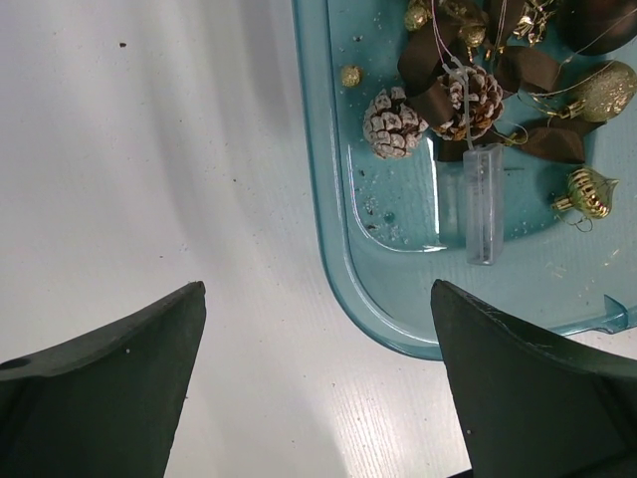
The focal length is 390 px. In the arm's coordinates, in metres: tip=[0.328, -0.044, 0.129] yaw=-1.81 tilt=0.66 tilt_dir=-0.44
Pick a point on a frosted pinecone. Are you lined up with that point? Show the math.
Frosted pinecone: pixel (392, 126)
Spot straight below the gripper: (293, 226)
Gap right in the image ≈ 0.055 m
Gap up in the image ≈ 0.063 m
Image right, in the arm's axes = (cos(yaw), sin(yaw)) = (cos(-1.81), sin(-1.81)) = (-0.237, -0.972)
Image up, in the arm's axes = (-sin(yaw), cos(yaw)) = (0.972, -0.237)
Move = gap right * image right + gap up * image up = 0.055 * (-0.237, -0.972) + 0.063 * (0.972, -0.237) = (0.048, -0.068) m
New position = tip + move = (0.328, -0.044) + (0.048, -0.068) = (0.376, -0.112) m
Distance to move = sqrt(0.048^2 + (-0.068)^2) = 0.083 m
Lined up (within 0.02 m)? 0.083 >= 0.02, so no
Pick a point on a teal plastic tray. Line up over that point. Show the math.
Teal plastic tray: pixel (388, 214)
Spot straight below the gripper: (293, 226)
Gap right in the image ≈ 0.066 m
Gap up in the image ≈ 0.006 m
Image right, in the arm's axes = (cos(yaw), sin(yaw)) = (cos(-1.81), sin(-1.81)) = (-0.237, -0.972)
Image up, in the arm's axes = (-sin(yaw), cos(yaw)) = (0.972, -0.237)
Move = gap right * image right + gap up * image up = 0.066 * (-0.237, -0.972) + 0.006 * (0.972, -0.237) = (-0.010, -0.066) m
New position = tip + move = (0.328, -0.044) + (-0.010, -0.066) = (0.318, -0.110) m
Distance to move = sqrt((-0.010)^2 + (-0.066)^2) = 0.067 m
Lined up before the move (within 0.02 m)? 0.067 >= 0.02, so no
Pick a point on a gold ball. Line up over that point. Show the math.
Gold ball: pixel (352, 74)
Spot straight below the gripper: (293, 226)
Gap right in the image ≈ 0.037 m
Gap up in the image ≈ 0.094 m
Image right, in the arm's axes = (cos(yaw), sin(yaw)) = (cos(-1.81), sin(-1.81)) = (-0.237, -0.972)
Image up, in the arm's axes = (-sin(yaw), cos(yaw)) = (0.972, -0.237)
Move = gap right * image right + gap up * image up = 0.037 * (-0.237, -0.972) + 0.094 * (0.972, -0.237) = (0.083, -0.058) m
New position = tip + move = (0.328, -0.044) + (0.083, -0.058) = (0.411, -0.102) m
Distance to move = sqrt(0.083^2 + (-0.058)^2) = 0.101 m
Lined up before the move (within 0.02 m)? 0.101 >= 0.02, so no
